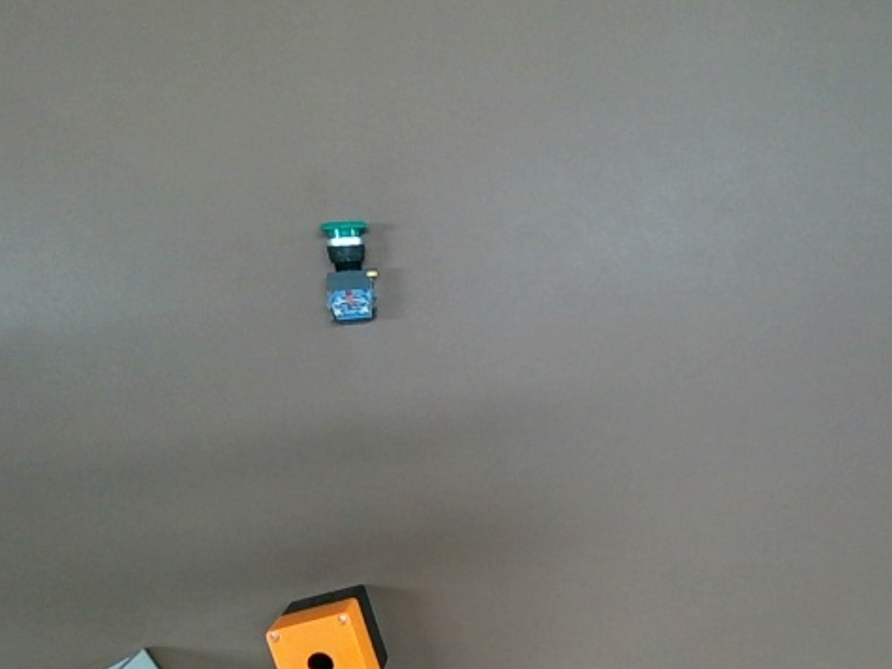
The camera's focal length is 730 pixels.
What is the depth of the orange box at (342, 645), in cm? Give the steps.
Physical size ≈ 9.0 cm
Opposite edges: (277, 667), (380, 633)
Size in pixels = √((380 − 277)² + (667 − 633)²) = 108 px
Distance = focal length × physical size / size in pixels = 730 × 9.0 / 108 = 60.8 cm
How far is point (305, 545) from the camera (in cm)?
65.1
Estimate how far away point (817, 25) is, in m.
0.579
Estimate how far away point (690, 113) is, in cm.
59.0
